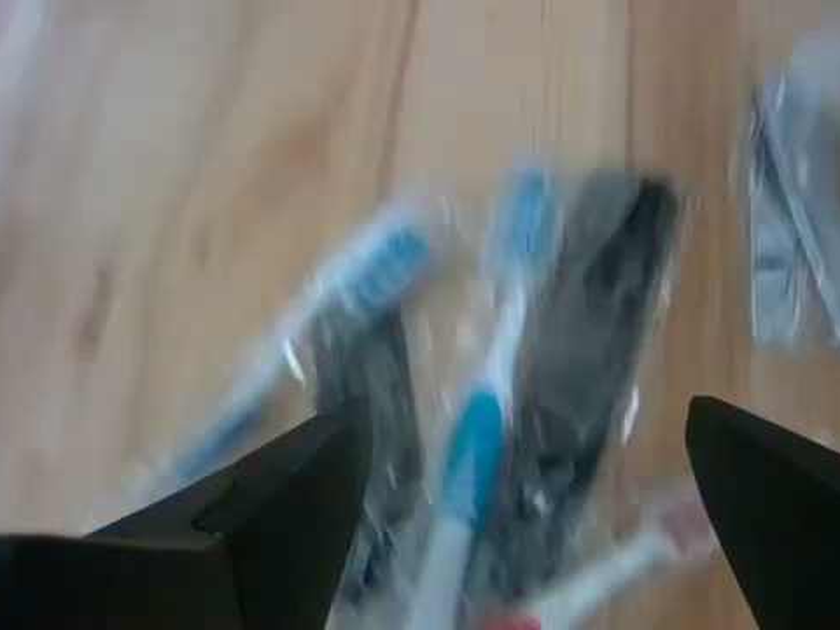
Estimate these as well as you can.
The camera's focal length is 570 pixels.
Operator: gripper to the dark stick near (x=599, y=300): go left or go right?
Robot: Looks like right.
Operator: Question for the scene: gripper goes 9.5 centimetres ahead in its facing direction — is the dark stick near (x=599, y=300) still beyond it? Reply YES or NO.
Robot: NO.
